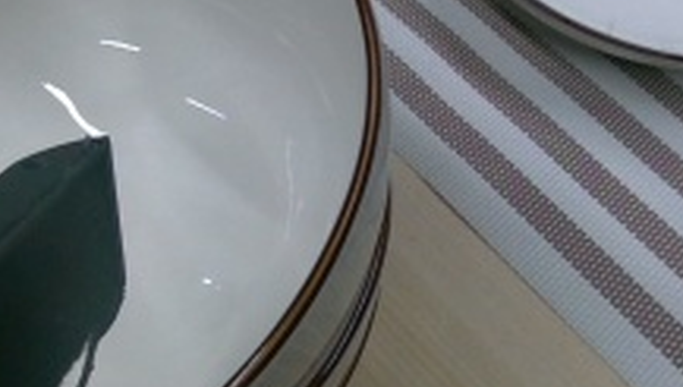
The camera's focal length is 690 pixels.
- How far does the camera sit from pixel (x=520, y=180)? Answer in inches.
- 9.0 inches
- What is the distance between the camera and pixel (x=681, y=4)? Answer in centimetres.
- 24.3 centimetres
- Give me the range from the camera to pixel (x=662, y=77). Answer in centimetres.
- 24.1 centimetres
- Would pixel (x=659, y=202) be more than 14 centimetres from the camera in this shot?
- yes
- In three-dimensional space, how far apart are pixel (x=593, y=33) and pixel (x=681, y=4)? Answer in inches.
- 2.4 inches
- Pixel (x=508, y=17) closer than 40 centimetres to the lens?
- yes
